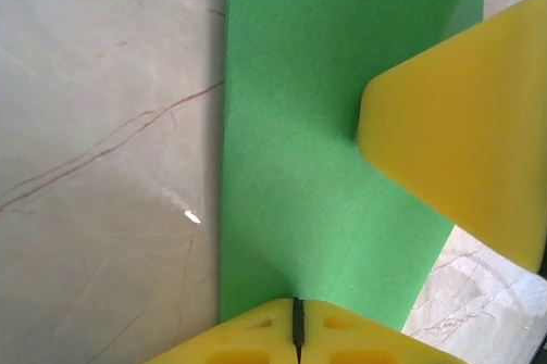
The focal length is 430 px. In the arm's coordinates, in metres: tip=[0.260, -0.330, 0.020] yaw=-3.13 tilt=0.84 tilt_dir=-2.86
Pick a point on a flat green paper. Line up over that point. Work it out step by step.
Flat green paper: at (323, 95)
Going straight down, the gripper lands at: (290, 319)
Offset right in the image ≈ 0.007 m
Offset up in the image ≈ 0.049 m
Image right, in the arm's axes = (cos(yaw), sin(yaw)) = (cos(-3.13), sin(-3.13)) = (-1.000, -0.012)
Image up, in the arm's axes = (-sin(yaw), cos(yaw)) = (0.012, -1.000)
Move = offset right · image right + offset up · image up = 0.007 · (-1.000, -0.012) + 0.049 · (0.012, -1.000) = (-0.006, -0.049) m
Target = tip + move = (0.260, -0.330) + (-0.006, -0.049) = (0.254, -0.379) m
Distance to move = √((-0.006)² + (-0.049)²) = 0.049 m
Lined up already (within 0.02 m)? 0.049 ≥ 0.02, so no
